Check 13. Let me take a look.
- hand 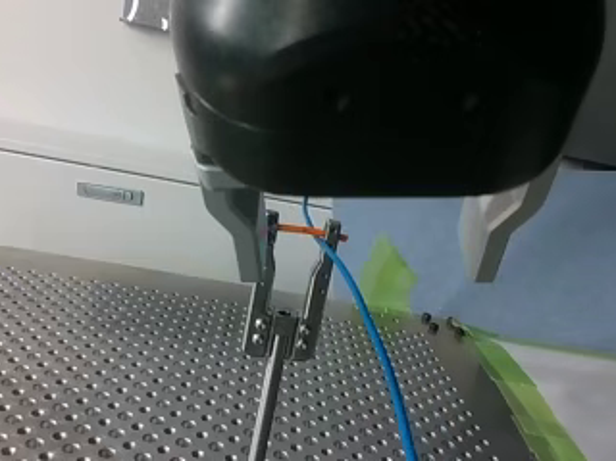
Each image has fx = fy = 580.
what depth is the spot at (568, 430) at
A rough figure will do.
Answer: approx. 47 cm
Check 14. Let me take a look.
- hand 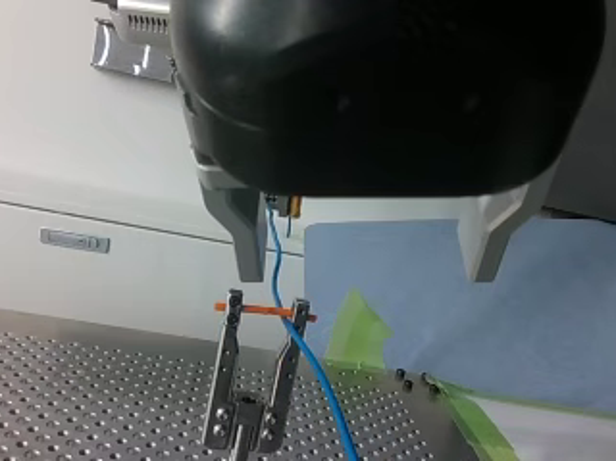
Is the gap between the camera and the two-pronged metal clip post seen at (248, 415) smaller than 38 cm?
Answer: yes
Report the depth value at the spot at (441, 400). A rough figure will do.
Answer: approx. 61 cm
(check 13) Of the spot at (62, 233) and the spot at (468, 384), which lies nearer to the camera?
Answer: the spot at (468, 384)
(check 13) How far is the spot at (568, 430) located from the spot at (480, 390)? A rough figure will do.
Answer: approx. 8 cm
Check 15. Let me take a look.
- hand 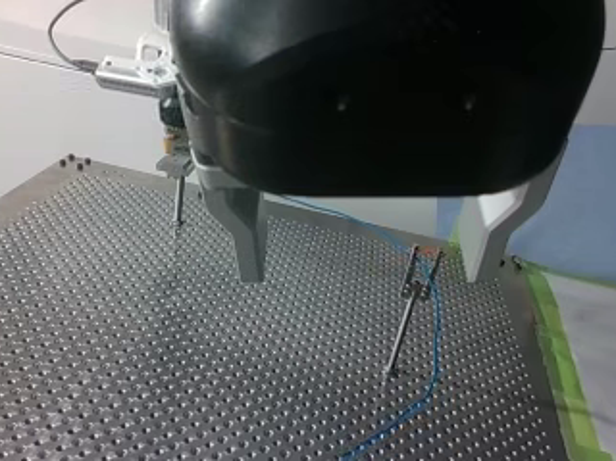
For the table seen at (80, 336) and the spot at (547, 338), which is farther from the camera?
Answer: the spot at (547, 338)
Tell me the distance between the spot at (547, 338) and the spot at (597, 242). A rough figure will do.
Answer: approx. 46 cm
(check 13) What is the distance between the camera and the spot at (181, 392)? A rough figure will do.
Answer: approx. 41 cm
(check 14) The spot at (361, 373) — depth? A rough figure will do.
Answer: approx. 63 cm
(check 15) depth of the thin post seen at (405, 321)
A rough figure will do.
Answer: approx. 65 cm
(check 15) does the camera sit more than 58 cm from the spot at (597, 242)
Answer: yes
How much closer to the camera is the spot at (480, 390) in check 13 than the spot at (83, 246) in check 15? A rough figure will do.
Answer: 29 cm
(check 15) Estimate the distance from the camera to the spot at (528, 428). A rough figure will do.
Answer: approx. 63 cm
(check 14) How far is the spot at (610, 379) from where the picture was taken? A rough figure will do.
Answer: approx. 81 cm
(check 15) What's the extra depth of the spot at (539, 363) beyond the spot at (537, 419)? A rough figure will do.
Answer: approx. 10 cm
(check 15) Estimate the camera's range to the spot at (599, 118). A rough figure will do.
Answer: approx. 151 cm
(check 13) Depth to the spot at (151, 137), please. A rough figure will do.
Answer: approx. 131 cm
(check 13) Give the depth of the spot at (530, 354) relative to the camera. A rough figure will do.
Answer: approx. 63 cm
